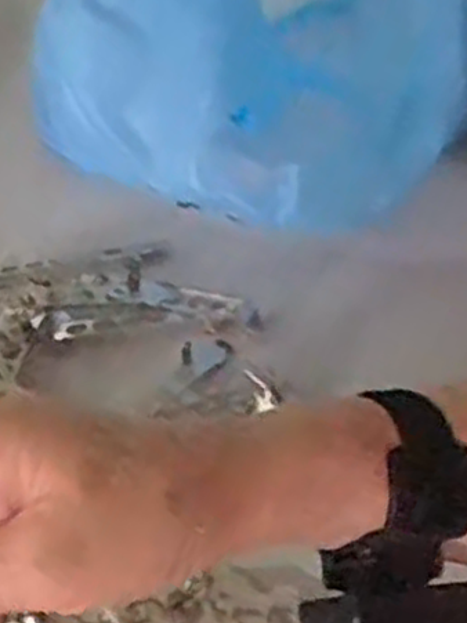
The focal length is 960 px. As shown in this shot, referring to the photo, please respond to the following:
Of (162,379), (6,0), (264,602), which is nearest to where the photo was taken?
(264,602)

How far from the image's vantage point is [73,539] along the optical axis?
0.284 metres

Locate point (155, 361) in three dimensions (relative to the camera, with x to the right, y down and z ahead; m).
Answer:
(-0.045, 0.028, 0.551)

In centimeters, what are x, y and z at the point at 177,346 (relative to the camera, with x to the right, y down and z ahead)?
(-3.2, 2.0, 55.5)

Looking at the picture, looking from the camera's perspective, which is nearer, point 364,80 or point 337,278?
point 337,278

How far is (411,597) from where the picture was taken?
14.55 inches

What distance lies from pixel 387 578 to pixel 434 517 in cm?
3.0

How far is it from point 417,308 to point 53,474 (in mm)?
377

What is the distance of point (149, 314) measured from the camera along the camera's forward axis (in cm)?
57.3

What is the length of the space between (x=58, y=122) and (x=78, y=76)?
55 millimetres

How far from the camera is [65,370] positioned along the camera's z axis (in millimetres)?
546

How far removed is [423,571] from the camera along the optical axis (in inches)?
14.42

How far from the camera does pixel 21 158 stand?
684 millimetres

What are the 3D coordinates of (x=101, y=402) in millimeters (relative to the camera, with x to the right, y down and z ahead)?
(-73, 51, 532)

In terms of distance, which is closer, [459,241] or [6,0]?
[459,241]

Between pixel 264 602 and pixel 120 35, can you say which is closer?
pixel 264 602

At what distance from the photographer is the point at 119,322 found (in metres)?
0.571

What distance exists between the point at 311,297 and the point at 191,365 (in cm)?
11.9

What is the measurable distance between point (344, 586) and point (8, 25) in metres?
0.730

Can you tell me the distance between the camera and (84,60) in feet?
1.956

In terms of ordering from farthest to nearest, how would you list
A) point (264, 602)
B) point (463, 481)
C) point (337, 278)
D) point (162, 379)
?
1. point (337, 278)
2. point (162, 379)
3. point (264, 602)
4. point (463, 481)

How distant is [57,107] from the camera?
0.634 meters

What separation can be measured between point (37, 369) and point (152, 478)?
10.41 inches
